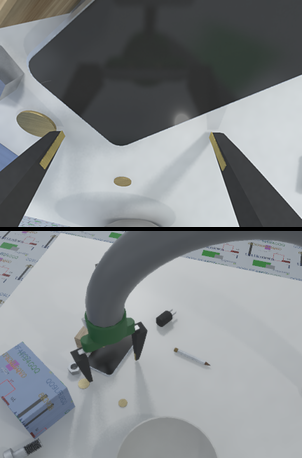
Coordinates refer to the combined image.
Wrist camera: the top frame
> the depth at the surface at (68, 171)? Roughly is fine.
Around 15 cm.
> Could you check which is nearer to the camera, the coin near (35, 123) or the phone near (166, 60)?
The phone is the nearer one.
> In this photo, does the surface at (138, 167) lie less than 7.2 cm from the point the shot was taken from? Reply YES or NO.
NO
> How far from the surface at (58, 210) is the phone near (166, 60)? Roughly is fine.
They're about 28 cm apart.
